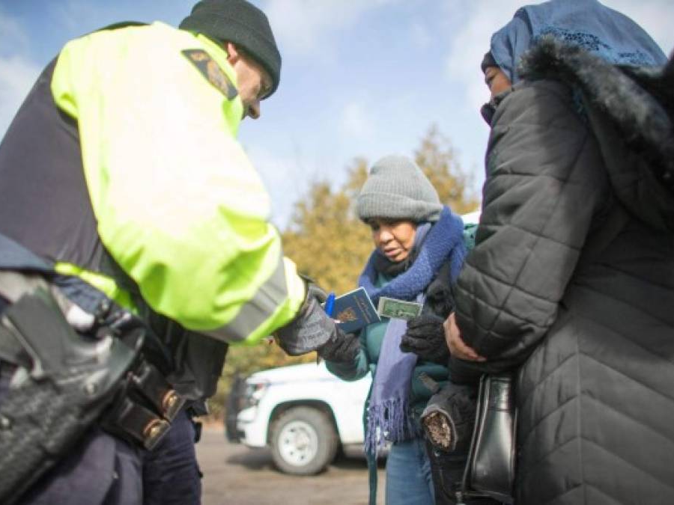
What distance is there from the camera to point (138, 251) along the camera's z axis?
111cm

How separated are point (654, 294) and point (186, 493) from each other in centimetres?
141

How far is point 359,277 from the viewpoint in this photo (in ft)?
9.78

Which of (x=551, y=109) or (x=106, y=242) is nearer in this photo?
(x=106, y=242)

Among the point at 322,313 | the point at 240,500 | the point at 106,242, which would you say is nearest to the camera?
the point at 106,242

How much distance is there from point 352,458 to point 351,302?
19.2 ft

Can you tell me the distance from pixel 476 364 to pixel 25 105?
1345 millimetres

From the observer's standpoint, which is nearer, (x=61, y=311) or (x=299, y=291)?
(x=61, y=311)

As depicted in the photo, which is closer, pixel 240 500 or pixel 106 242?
pixel 106 242

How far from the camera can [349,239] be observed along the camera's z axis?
13257 mm

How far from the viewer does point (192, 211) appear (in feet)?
3.58

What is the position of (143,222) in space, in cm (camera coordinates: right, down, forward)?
(-37, -6, 109)

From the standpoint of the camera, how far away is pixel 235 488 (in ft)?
19.2

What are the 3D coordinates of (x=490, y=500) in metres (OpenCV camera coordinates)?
(0.52, 0.84, 1.91)

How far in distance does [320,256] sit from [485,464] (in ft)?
38.0

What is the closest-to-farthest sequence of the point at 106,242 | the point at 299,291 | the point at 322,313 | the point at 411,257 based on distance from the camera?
the point at 106,242 < the point at 299,291 < the point at 322,313 < the point at 411,257

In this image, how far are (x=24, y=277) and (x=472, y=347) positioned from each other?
3.57 feet

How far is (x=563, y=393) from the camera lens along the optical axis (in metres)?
1.33

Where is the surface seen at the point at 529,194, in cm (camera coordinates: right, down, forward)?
(46, -14, 135)

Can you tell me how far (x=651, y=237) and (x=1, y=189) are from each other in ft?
4.89

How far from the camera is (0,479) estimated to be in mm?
1086

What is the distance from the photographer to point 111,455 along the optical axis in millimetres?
1218

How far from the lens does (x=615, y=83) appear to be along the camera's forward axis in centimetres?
122
